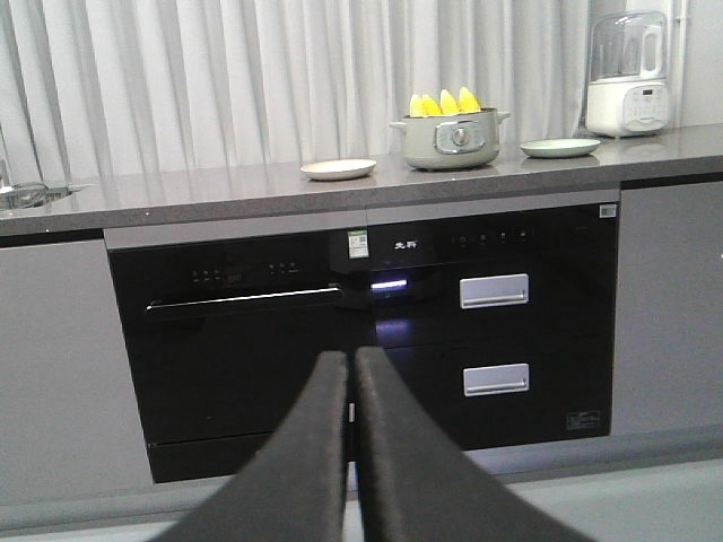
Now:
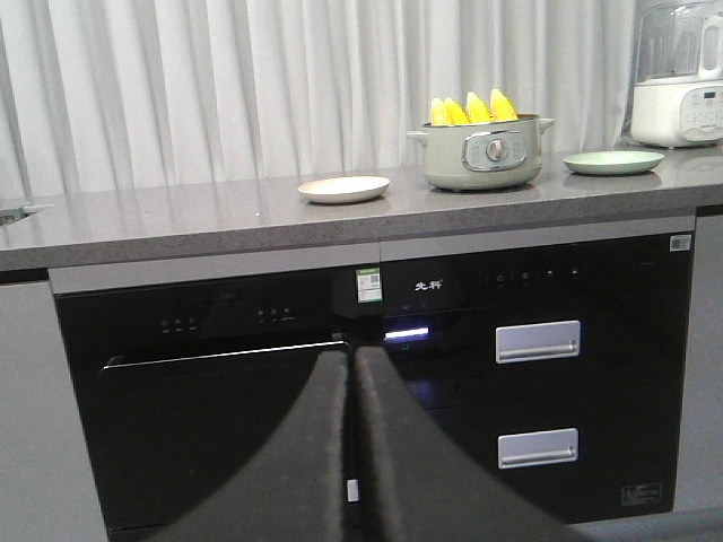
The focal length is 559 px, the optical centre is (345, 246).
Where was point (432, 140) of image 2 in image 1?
[409, 129]
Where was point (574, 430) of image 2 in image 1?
[526, 365]
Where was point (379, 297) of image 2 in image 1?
[366, 254]
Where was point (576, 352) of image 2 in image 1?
[526, 300]
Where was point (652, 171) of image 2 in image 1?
[591, 154]
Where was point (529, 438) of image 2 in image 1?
[489, 371]
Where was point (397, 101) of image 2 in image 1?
[385, 97]
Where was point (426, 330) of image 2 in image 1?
[404, 281]
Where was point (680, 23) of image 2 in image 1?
[625, 31]
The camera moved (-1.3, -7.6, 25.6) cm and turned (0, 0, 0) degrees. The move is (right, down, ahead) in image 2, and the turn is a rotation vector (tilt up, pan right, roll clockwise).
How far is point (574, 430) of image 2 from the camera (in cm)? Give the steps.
In image 1: (526, 365)
Lens distortion: small
Corrected for the turn = (526, 365) rotated by (0, 0, 0) degrees = (526, 365)
Disparity in y = 365 - 430 = -65 px
Pixels from centre = 365 - 246 = 119 px
Depth = (focal length × move down - pixels from centre × move ahead) / disparity = (559 × (-7.6) - 119 × 25.6) / (-65) = (-4248.4 - 3046.4) / (-65) = -7294.8 / (-65) = 112.2 cm
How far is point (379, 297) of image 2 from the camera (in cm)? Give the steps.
In image 1: (366, 254)
Lens distortion: small
Corrected for the turn = (366, 254) rotated by (0, 0, 0) degrees = (366, 254)
Disparity in y = 254 - 297 = -43 px
Pixels from centre = 254 - 246 = 8 px
Depth = (focal length × move down - pixels from centre × move ahead) / disparity = (559 × (-7.6) - 8 × 25.6) / (-43) = (-4248.4 - 204.8) / (-43) = -4453.2 / (-43) = 103.6 cm
